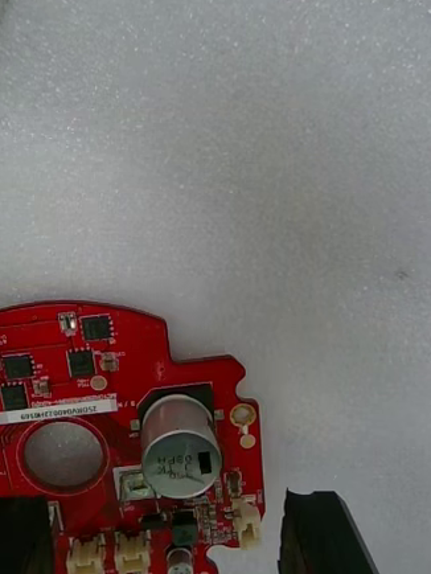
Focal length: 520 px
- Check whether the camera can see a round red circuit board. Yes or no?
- yes
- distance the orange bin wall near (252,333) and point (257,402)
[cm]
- I don't see any orange bin wall in this image.
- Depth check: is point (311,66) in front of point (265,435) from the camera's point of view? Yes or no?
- yes
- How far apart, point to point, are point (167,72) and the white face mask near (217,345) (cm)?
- I can't answer that: there isn't a white face mask in the photo.
